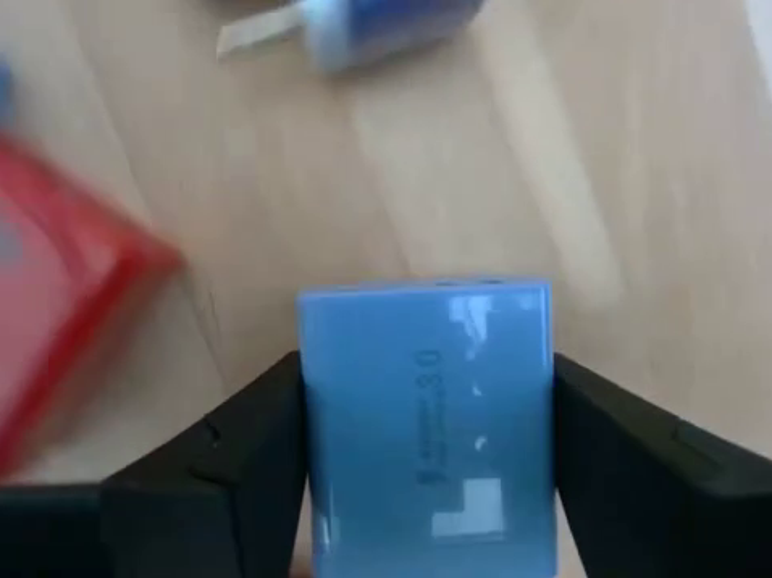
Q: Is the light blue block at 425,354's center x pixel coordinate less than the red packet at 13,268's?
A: No.
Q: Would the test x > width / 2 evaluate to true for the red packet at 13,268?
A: No.
